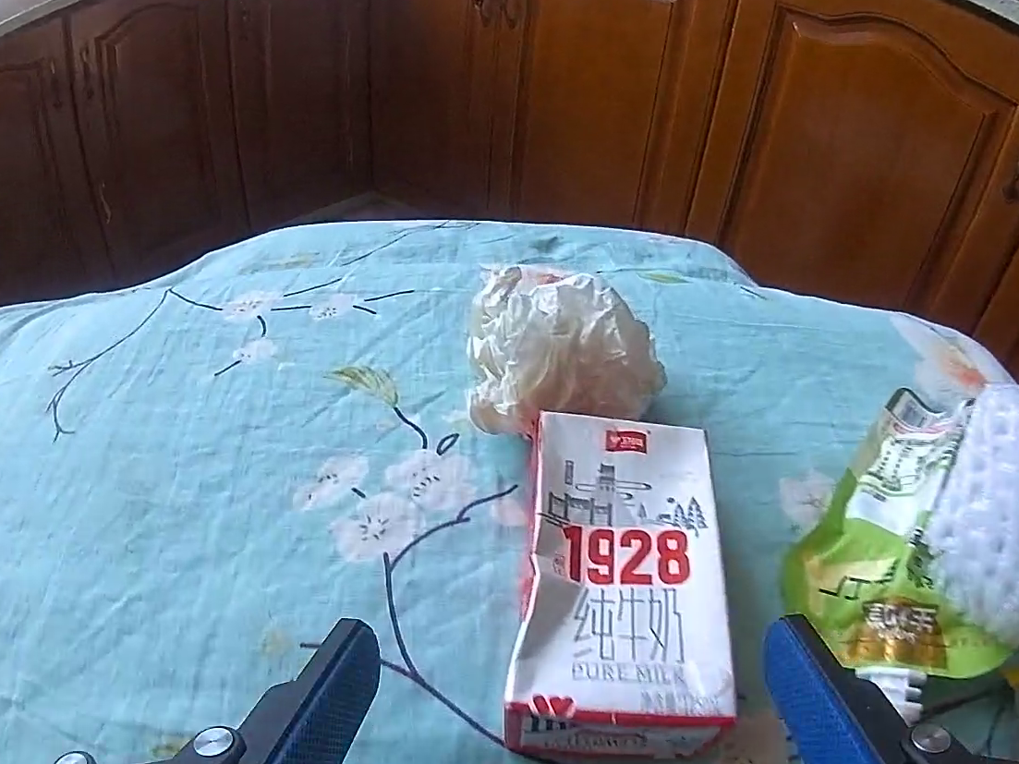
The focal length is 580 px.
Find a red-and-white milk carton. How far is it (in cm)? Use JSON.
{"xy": [623, 657], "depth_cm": 12.5}
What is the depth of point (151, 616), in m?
0.148
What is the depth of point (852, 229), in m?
0.625
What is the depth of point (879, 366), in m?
0.268
